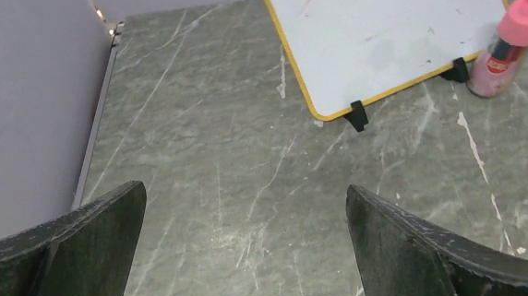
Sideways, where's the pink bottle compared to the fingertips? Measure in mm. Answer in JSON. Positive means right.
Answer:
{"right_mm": 275}
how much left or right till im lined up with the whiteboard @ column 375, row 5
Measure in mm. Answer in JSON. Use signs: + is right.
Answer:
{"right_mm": 155}
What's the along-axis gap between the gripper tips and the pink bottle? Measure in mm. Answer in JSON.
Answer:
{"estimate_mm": 251}
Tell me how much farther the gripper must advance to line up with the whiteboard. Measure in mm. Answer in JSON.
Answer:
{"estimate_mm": 352}
